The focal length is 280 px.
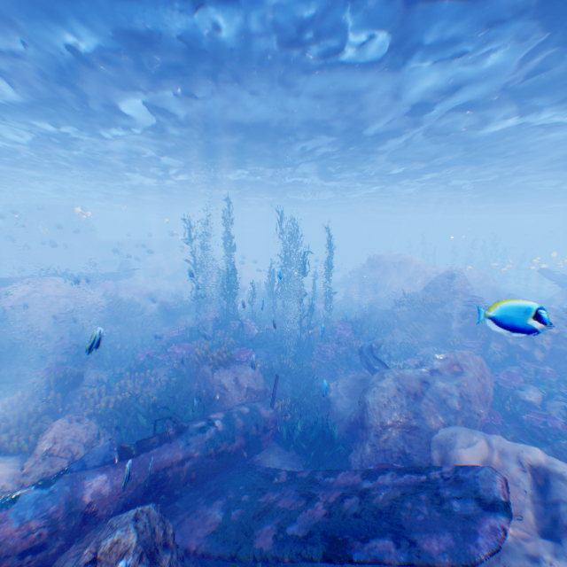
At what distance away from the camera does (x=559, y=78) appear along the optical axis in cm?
1121

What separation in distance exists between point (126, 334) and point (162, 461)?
13.4 m

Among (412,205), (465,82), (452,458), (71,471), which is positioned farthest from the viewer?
(412,205)

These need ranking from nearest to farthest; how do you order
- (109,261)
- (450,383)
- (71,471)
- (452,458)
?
1. (71,471)
2. (452,458)
3. (450,383)
4. (109,261)

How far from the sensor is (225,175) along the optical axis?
27891mm

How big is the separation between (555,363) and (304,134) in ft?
56.1

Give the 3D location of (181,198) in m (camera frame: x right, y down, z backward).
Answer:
(-15.05, -12.57, -41.69)

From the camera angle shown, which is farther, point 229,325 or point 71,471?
point 229,325

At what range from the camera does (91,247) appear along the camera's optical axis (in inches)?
1574

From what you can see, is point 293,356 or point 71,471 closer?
point 71,471

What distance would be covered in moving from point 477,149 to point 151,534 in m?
25.0

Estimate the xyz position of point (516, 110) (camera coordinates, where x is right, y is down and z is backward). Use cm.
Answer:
(1134, -845, -1383)

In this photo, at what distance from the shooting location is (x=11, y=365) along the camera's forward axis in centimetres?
1327

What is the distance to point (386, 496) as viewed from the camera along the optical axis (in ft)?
15.4

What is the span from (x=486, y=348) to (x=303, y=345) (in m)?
9.41

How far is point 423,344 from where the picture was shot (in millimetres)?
15875

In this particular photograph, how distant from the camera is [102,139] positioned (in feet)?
61.2

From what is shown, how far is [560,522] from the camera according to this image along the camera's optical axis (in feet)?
16.1

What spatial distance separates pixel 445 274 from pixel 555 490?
14636 mm

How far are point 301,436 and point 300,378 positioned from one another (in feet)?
14.2

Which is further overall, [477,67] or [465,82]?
[465,82]

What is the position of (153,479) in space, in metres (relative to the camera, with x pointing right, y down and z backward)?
(-2.67, 4.03, -5.83)

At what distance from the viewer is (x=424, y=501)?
14.1 ft
